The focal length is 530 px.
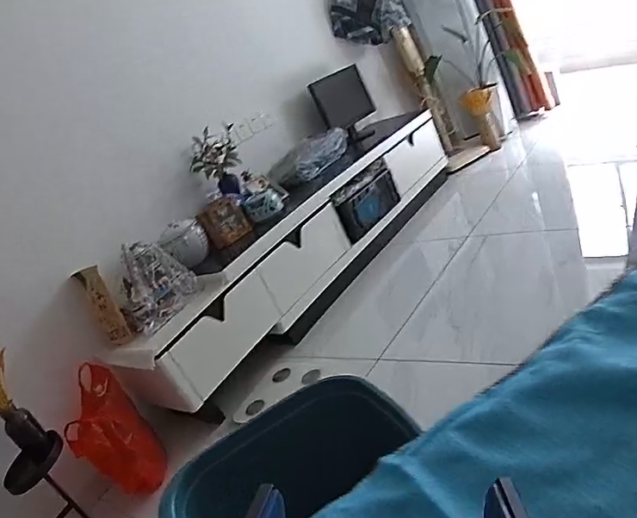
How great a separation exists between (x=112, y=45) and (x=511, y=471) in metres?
2.18

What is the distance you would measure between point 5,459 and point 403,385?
52.35 inches

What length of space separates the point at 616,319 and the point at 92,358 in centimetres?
180.0

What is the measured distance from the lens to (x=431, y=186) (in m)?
2.85

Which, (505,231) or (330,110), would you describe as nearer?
(505,231)

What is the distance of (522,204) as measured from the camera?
2.28 m

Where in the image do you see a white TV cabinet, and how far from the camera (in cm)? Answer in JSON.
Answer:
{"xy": [293, 253], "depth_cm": 202.1}

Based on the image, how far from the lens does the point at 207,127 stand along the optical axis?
2217 millimetres

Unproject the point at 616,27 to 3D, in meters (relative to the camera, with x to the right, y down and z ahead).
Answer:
(2.483, -2.194, 3.826)

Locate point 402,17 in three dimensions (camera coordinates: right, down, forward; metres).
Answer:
(0.448, -1.462, 2.911)

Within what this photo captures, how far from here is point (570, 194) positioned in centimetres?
218.6

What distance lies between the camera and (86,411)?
1.56 m

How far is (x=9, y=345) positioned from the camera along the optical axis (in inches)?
60.64

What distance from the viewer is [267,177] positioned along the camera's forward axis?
8.021ft

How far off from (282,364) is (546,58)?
3.64m

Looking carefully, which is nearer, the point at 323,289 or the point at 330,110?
the point at 323,289

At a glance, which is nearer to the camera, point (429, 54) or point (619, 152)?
point (619, 152)

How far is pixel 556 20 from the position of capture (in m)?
4.09

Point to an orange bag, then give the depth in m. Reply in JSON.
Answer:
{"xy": [116, 430], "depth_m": 1.520}
